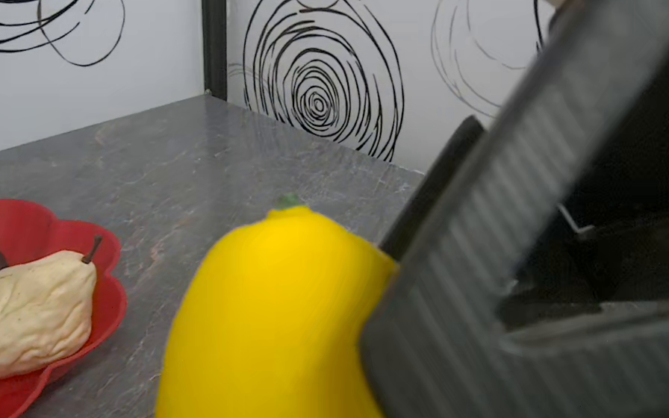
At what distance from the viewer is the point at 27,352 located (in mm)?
308

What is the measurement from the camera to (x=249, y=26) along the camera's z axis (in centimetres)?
84.4

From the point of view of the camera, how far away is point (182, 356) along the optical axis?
2.94 inches

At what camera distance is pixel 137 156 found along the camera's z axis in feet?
2.083

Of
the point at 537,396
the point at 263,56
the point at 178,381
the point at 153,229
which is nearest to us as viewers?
the point at 537,396

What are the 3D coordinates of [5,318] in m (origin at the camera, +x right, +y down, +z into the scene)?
(-0.197, 0.062, 0.302)

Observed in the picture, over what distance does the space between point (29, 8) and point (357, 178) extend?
45.3 centimetres

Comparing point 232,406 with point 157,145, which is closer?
point 232,406

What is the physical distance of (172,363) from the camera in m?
0.076

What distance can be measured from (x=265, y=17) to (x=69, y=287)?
0.602 meters

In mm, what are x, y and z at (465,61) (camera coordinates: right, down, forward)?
(170, -177, 651)

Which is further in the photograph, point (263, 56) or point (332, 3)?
point (263, 56)

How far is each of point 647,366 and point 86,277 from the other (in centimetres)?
33.8

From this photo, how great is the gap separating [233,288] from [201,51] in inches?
33.92

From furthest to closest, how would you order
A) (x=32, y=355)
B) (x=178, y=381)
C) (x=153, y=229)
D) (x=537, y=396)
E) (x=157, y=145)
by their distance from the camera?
1. (x=157, y=145)
2. (x=153, y=229)
3. (x=32, y=355)
4. (x=178, y=381)
5. (x=537, y=396)

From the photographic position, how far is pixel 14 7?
625mm

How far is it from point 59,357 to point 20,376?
3.1cm

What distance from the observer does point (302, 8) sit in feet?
2.531

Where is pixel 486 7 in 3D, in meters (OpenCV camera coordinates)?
(0.186, -0.228, 0.616)

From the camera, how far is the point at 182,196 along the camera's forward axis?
560mm

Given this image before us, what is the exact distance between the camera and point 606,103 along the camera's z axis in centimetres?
5.0

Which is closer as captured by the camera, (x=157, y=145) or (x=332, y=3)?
(x=157, y=145)

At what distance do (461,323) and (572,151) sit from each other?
20 mm
